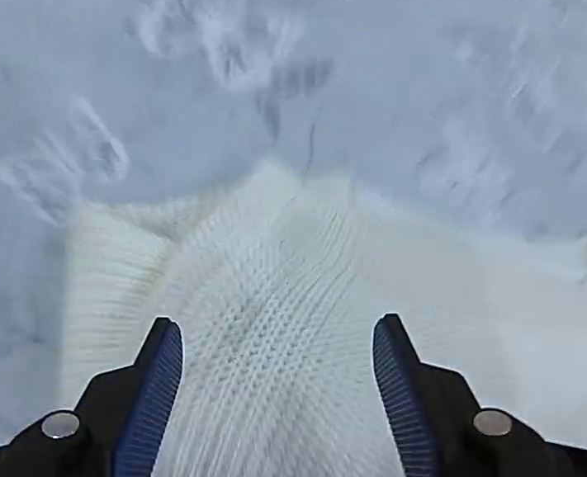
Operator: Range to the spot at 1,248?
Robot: 22.7 cm.
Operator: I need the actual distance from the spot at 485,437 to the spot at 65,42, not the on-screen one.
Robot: 32.5 cm.
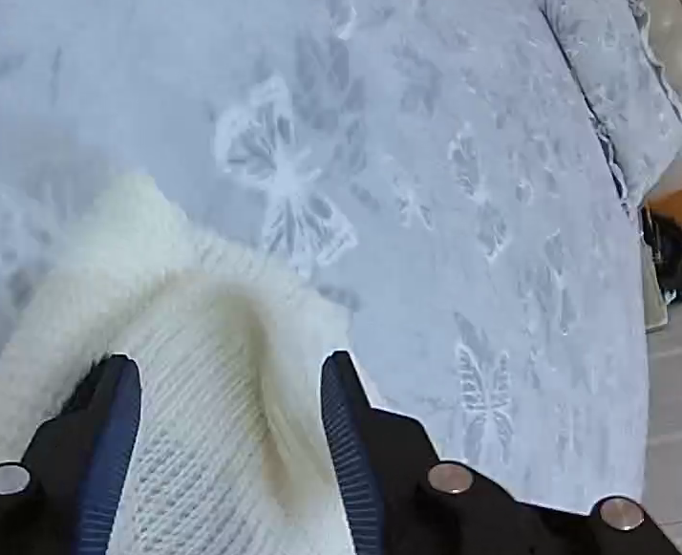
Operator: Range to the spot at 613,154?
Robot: 142.7 cm.
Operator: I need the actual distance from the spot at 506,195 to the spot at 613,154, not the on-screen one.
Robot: 99.0 cm.
